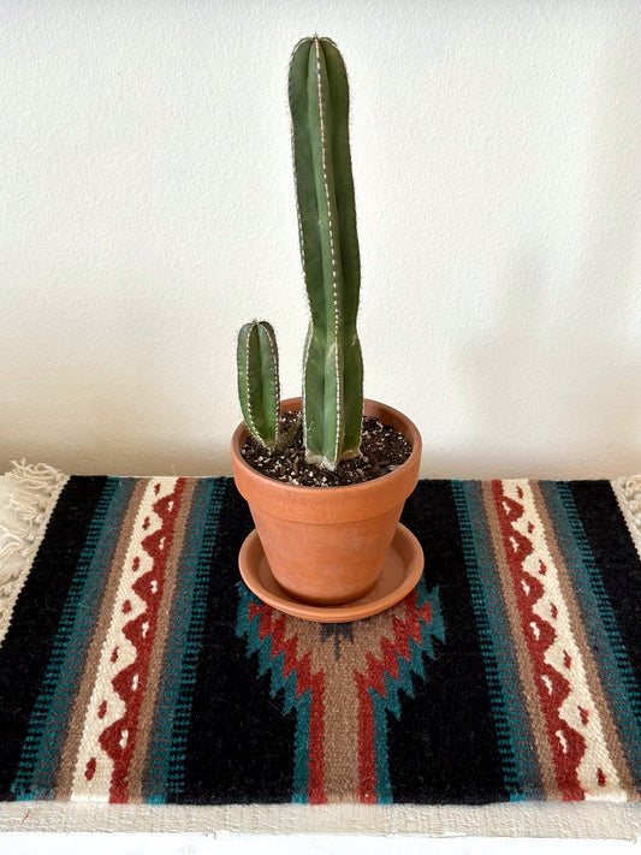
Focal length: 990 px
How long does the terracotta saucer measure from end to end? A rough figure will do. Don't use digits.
fifteen centimetres
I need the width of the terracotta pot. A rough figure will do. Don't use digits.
fifteen centimetres
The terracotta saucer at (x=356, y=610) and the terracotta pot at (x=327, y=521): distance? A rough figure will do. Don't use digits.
ten centimetres
